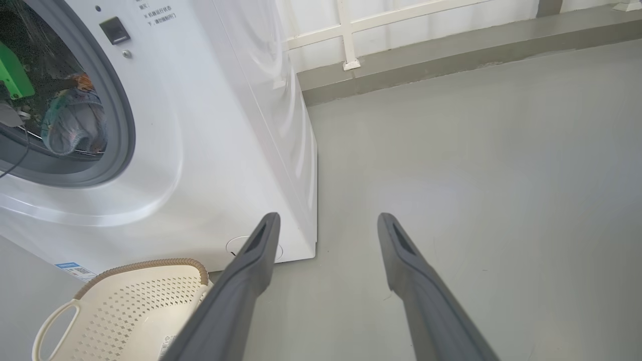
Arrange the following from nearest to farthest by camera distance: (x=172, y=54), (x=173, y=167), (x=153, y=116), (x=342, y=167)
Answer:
(x=172, y=54) < (x=153, y=116) < (x=173, y=167) < (x=342, y=167)

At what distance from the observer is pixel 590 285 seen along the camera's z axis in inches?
13.16

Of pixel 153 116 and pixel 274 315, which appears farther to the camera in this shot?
pixel 274 315

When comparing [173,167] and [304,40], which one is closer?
[173,167]

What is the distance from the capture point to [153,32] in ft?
0.681

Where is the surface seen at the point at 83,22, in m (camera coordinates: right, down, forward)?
(-0.219, -0.147, 0.216)

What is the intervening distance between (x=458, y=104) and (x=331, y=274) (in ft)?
2.151

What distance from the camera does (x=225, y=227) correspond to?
1.312 ft

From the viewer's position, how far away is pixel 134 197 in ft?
1.229

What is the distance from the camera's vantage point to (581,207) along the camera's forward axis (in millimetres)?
421

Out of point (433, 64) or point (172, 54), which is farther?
point (433, 64)

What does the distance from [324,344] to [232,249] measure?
21.9cm

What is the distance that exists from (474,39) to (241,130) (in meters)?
1.055

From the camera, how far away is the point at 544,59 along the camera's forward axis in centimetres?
82.9

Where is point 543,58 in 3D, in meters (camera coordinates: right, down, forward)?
(0.800, -0.428, 0.834)

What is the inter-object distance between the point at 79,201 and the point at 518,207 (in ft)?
2.513

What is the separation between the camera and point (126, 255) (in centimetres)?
46.1

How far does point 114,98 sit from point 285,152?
21.2 centimetres

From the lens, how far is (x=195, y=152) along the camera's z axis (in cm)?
29.5

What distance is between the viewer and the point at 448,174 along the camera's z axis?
56.2 cm

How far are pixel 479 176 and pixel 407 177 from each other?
0.497 feet

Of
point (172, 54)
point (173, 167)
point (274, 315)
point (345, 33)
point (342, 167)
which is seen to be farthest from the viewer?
point (345, 33)

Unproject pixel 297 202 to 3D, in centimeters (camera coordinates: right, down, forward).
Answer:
(-3.4, 3.7, 39.6)
